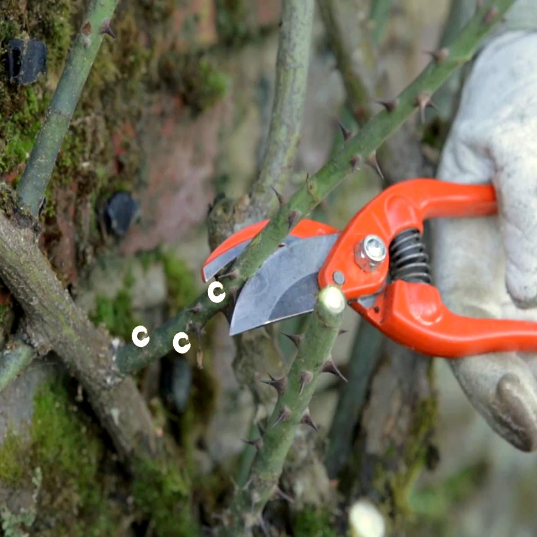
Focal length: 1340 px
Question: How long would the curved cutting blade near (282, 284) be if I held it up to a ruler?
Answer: About 5.0 centimetres.

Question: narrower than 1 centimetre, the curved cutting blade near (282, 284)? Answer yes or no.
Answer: No.

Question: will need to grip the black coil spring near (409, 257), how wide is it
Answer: About 1.4 centimetres.

